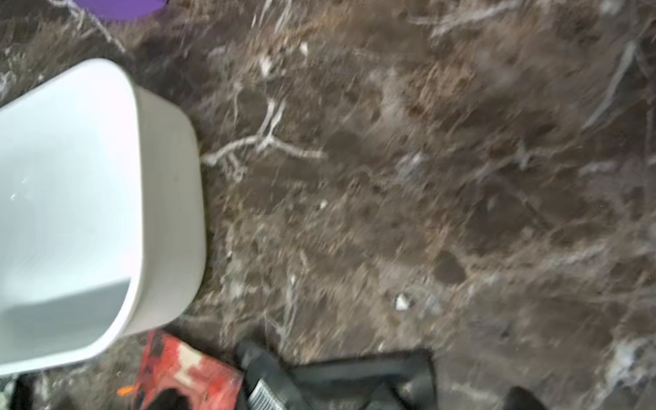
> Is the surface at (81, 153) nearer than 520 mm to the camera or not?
Yes.
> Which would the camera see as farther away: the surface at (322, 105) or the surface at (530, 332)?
The surface at (322, 105).
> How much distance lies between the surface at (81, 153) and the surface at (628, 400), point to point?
About 364 mm.
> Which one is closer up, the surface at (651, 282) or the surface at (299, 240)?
The surface at (651, 282).
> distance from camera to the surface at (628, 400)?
About 183 mm.
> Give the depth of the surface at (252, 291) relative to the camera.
About 274 mm.
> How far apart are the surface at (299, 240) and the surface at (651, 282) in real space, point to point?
About 171 mm.
